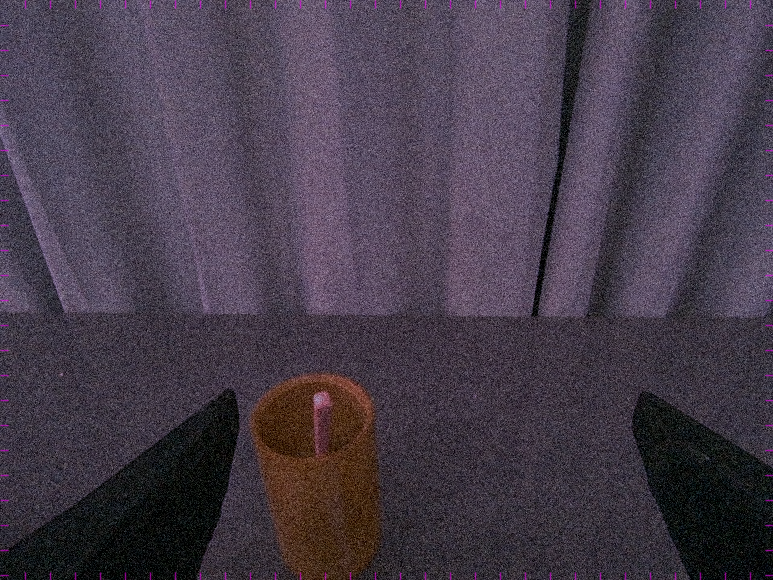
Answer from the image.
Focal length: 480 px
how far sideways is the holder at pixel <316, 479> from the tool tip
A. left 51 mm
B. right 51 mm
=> A.
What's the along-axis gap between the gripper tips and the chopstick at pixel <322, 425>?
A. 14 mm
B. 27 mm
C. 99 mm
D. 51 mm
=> C.
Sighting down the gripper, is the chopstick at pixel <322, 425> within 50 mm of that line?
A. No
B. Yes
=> A.
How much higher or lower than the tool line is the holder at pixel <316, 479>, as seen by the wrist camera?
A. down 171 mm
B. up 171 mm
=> A.
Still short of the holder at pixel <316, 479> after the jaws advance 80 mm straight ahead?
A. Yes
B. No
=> A.
